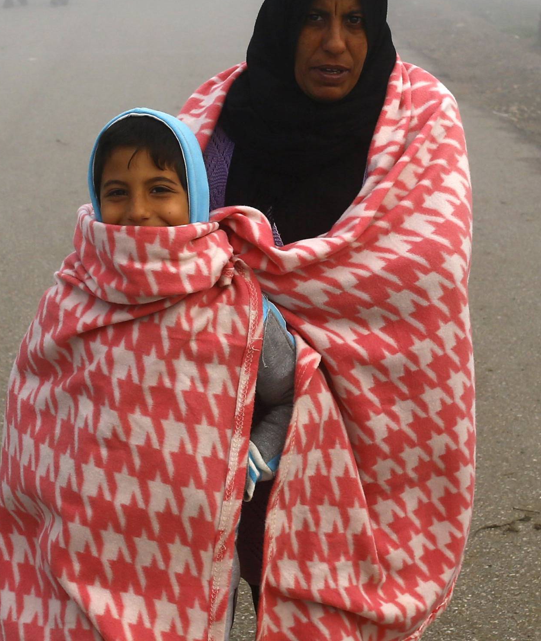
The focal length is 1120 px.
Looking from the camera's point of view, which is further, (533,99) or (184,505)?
(533,99)

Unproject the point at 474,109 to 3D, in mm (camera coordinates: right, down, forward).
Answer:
(1934, -2001, 10645)

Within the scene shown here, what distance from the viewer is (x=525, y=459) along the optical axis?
13.6 ft

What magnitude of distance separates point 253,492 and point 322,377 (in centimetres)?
27

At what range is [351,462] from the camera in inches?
86.1

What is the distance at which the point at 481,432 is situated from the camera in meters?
4.34

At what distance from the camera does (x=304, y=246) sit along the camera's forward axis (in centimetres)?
210

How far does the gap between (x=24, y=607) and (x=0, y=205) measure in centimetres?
546

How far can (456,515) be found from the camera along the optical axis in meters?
2.33

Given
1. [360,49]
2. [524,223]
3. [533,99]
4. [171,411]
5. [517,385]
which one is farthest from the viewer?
[533,99]

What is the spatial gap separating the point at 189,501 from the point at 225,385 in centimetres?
21

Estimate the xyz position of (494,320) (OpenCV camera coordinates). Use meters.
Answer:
(1.08, 0.00, 5.43)

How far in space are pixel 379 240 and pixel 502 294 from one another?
3.73 metres

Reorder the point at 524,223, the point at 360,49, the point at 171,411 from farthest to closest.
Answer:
the point at 524,223, the point at 360,49, the point at 171,411

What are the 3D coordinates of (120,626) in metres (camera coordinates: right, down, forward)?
(-0.26, 0.53, 1.94)

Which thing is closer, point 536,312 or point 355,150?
point 355,150

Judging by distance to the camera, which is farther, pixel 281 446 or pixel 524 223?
pixel 524 223

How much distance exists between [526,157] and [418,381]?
6.81 metres

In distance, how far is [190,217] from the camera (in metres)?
2.01

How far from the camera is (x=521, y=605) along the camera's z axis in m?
3.30

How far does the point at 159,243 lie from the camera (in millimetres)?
1900

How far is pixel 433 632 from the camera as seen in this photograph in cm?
323

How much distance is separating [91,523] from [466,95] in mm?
10049
